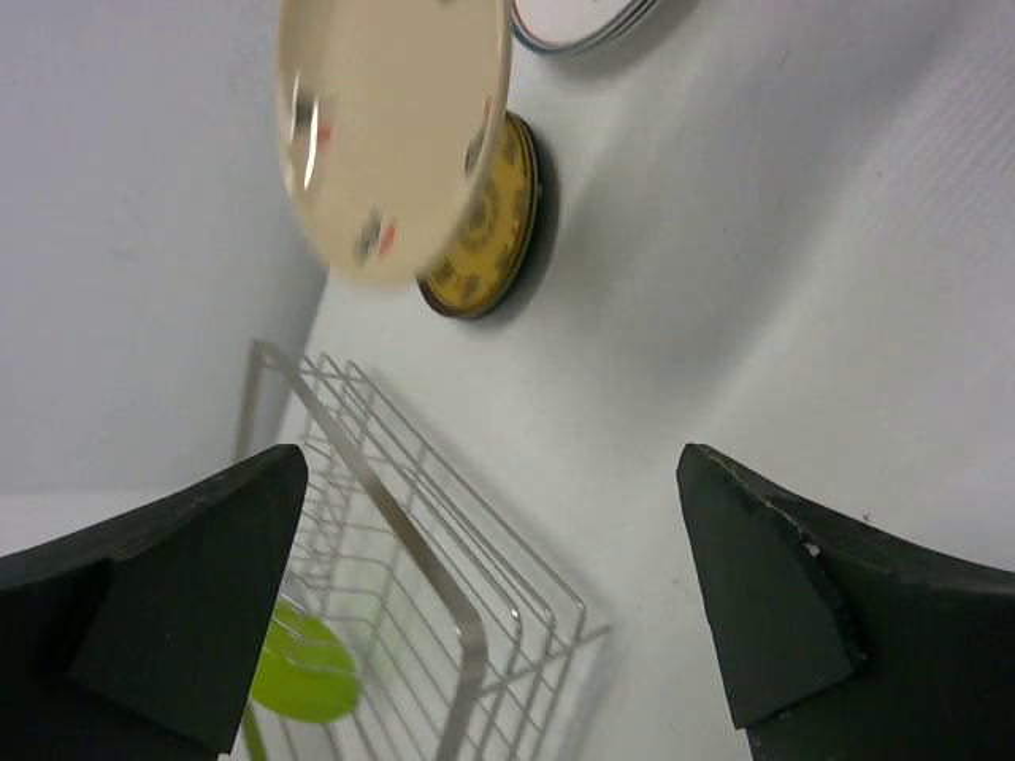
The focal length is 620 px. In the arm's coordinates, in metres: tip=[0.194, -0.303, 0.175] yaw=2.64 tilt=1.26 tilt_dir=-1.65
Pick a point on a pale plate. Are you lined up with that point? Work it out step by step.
Pale plate: pixel (392, 86)
Going straight down, the gripper lands at: (825, 455)
Error right in the image ≈ -0.081 m
Error up in the image ≈ 0.146 m
Image right, in the arm's axes = (cos(yaw), sin(yaw)) = (cos(2.64), sin(2.64)) = (-0.877, 0.481)
Image up, in the arm's axes = (-sin(yaw), cos(yaw)) = (-0.481, -0.877)
Move = error right · image right + error up · image up = -0.081 · (-0.877, 0.481) + 0.146 · (-0.481, -0.877) = (0.001, -0.167) m
New position = tip + move = (0.194, -0.303) + (0.001, -0.167) = (0.195, -0.470) m
Length of the move = √(0.001² + (-0.167)²) = 0.167 m
Lined up (within 0.02 m)? 0.167 ≥ 0.02, so no
